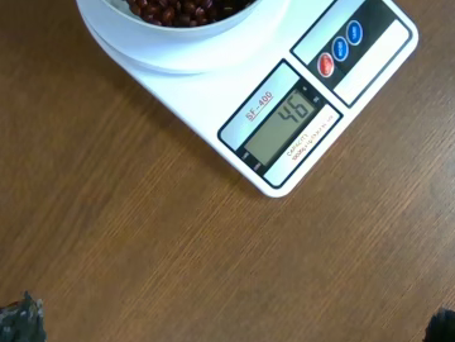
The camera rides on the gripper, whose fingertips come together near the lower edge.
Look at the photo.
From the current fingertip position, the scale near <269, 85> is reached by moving 2 centimeters right, 1 centimeter up and 20 centimeters forward.
